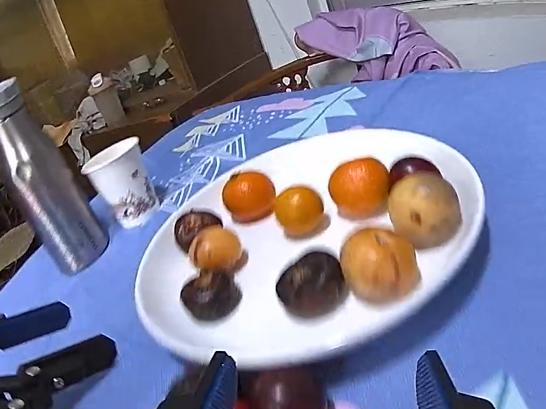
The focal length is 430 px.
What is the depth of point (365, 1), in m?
1.338
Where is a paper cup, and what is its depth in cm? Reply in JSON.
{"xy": [116, 170], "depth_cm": 40.3}
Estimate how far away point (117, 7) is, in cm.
134.3
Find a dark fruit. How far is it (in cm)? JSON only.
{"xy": [312, 289], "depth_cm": 24.3}
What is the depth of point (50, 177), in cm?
35.9
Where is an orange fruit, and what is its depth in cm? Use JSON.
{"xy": [358, 183], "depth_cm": 30.3}
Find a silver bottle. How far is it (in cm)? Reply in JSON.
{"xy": [39, 179], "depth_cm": 35.1}
